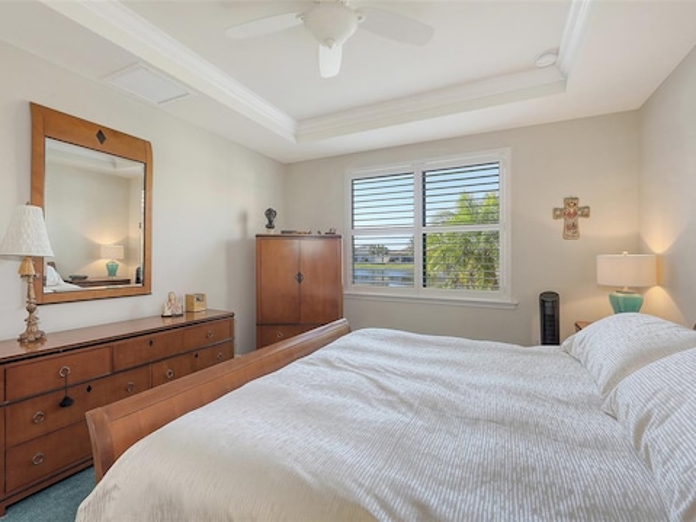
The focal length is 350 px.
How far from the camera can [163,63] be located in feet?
7.31

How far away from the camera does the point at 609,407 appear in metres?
1.24

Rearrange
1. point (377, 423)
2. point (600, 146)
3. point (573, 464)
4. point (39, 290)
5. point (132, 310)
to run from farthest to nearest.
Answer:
point (600, 146), point (132, 310), point (39, 290), point (377, 423), point (573, 464)

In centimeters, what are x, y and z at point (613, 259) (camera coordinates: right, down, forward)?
(190, -1, 267)

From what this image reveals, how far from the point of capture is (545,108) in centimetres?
300

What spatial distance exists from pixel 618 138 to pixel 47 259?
4.40 metres

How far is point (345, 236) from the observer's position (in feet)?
13.7

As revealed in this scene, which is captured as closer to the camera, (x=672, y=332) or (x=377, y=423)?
(x=377, y=423)

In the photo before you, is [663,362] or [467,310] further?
[467,310]

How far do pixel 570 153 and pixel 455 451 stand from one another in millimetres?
3197

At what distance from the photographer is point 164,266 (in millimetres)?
2873

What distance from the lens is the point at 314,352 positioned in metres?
1.91

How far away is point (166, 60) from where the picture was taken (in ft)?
7.37

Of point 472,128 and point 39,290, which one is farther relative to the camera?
point 472,128

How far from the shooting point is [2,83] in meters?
1.86

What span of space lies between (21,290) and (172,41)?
181 cm

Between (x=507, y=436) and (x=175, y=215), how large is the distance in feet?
9.55

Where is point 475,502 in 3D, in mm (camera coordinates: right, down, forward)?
(272, 523, 779)

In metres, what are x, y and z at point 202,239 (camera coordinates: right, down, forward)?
(-1.41, -0.21, 3.26)

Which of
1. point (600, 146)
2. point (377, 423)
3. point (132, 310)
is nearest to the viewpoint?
point (377, 423)

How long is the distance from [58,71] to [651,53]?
369 cm

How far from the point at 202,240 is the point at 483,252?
2.78 meters

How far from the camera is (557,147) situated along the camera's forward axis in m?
3.30
